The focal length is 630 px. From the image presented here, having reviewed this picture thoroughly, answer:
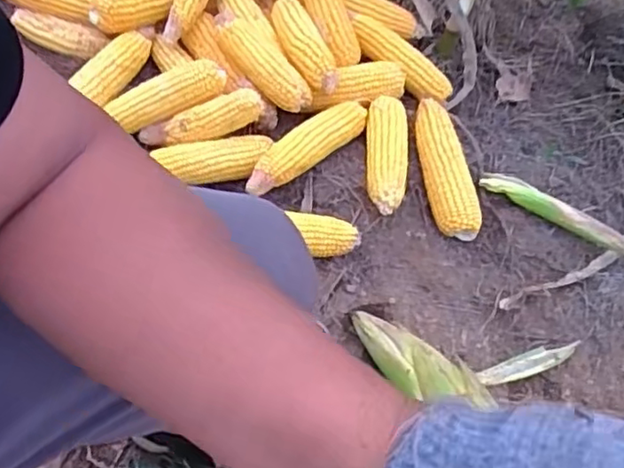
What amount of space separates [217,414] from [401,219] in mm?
666

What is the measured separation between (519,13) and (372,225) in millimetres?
505

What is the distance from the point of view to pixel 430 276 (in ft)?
2.73

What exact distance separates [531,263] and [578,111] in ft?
1.01

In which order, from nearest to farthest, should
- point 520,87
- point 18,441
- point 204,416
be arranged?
point 204,416 → point 18,441 → point 520,87

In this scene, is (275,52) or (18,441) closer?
(18,441)

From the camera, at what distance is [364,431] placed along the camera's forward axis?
21.8 cm

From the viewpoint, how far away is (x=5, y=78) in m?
0.25

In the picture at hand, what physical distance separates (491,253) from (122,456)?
53.6 cm

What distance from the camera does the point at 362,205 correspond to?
873 millimetres

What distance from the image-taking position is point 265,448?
0.769ft

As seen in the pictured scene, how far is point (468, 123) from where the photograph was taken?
945 mm

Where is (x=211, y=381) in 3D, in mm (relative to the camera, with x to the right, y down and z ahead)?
(-39, 57, 243)

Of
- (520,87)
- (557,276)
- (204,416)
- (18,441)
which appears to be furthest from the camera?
(520,87)

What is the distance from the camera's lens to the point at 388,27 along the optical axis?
97.6 cm

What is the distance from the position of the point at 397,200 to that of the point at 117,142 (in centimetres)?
58.4

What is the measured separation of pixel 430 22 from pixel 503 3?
158mm

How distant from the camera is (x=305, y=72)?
87.7cm

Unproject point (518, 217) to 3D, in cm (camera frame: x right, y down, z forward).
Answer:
(28.9, -2.3, 88.5)

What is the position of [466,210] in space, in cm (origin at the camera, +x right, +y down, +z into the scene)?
(20.7, -3.2, 85.0)

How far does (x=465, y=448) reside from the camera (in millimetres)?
201

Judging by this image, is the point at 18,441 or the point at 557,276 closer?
the point at 18,441
